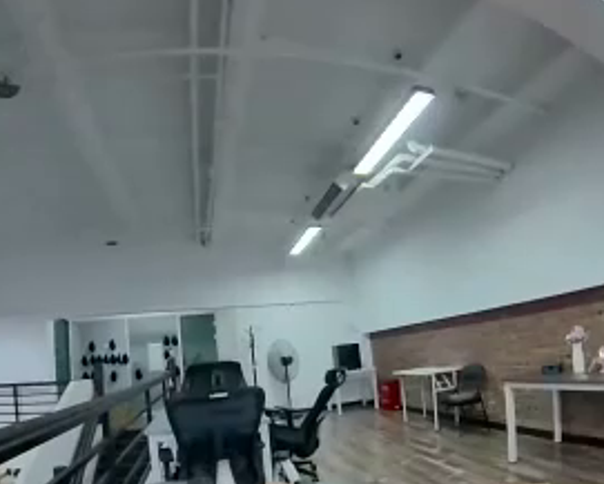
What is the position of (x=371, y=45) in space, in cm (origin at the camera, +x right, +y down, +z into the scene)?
(54.7, -151.7, 253.5)

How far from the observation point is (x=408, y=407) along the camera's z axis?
4564mm

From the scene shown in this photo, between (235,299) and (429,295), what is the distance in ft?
9.798

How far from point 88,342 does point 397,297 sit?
5476mm

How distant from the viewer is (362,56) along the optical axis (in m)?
2.634

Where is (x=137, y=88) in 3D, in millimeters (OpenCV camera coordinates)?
(-1323, -1339, 2591)

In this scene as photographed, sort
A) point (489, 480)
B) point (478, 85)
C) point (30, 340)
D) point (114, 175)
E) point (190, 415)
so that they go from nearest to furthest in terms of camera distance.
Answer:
point (190, 415) < point (489, 480) < point (478, 85) < point (114, 175) < point (30, 340)

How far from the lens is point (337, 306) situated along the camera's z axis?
19.120 ft

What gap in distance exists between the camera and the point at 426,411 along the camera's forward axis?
13.850ft

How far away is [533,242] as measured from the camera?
10.089 ft

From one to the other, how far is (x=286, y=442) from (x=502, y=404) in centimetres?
256.2

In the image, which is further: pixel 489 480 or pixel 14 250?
pixel 14 250

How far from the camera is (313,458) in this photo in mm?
2981

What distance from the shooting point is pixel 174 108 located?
114.68 inches

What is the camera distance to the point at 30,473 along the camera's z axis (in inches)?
86.85

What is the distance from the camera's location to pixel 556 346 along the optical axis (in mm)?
2793

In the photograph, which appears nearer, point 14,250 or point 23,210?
point 23,210

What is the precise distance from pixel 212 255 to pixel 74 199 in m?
2.370

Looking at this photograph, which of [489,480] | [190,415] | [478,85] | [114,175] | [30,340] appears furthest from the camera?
[30,340]

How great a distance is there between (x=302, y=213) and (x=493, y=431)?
12.817ft

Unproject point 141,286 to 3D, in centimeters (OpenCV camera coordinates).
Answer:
(-260.8, 66.4, 507.0)

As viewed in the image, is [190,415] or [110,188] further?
[110,188]

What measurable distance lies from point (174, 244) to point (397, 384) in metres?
4.293
